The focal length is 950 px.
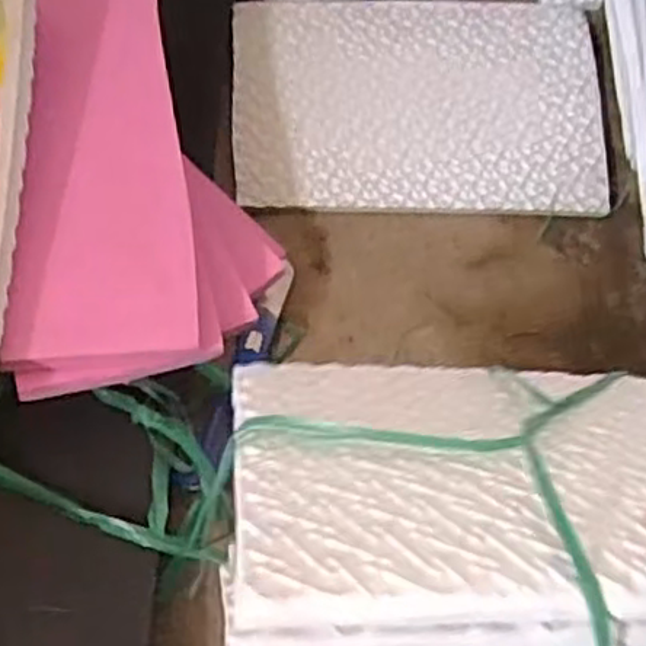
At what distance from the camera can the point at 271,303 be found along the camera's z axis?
657mm

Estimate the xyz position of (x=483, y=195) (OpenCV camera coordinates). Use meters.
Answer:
(0.116, -0.090, 0.691)

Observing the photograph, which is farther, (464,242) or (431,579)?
(464,242)

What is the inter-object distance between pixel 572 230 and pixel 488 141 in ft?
0.295

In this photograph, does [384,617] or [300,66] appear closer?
[384,617]

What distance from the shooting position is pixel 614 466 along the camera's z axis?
0.370 metres

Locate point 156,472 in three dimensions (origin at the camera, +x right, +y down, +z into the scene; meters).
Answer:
(-0.098, 0.088, 0.558)

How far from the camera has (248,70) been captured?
739mm

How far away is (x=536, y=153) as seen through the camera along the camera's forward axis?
27.73 inches

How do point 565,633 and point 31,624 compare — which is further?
point 31,624

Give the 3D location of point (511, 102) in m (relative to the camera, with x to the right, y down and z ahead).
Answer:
(0.141, -0.162, 0.723)

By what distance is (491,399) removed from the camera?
42.2 centimetres

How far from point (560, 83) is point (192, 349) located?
0.361 metres

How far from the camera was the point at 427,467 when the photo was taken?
0.360m

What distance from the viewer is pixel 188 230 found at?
593mm

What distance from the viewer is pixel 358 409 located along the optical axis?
40.5 centimetres

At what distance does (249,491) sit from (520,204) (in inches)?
16.35

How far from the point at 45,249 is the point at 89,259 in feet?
0.082

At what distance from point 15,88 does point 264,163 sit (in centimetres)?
18.5

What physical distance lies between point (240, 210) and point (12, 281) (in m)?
0.177

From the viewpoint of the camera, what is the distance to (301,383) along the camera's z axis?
1.408 feet

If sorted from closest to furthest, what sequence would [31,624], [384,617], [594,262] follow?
1. [384,617]
2. [31,624]
3. [594,262]

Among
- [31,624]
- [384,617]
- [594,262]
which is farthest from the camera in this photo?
[594,262]
